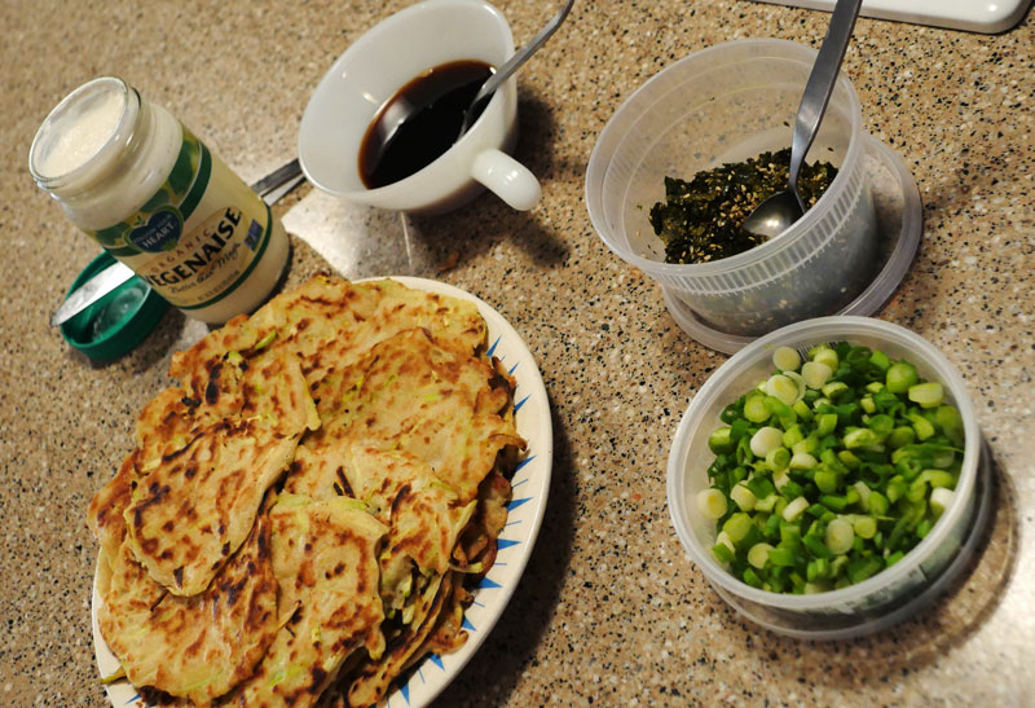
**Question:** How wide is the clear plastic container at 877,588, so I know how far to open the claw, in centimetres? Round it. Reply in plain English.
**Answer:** 11 centimetres, roughly.

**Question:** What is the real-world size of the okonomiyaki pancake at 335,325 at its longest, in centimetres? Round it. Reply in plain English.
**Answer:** Roughly 13 centimetres at its longest.

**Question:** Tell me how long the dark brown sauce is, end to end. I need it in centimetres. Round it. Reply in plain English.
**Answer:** I'd guess 8 centimetres.

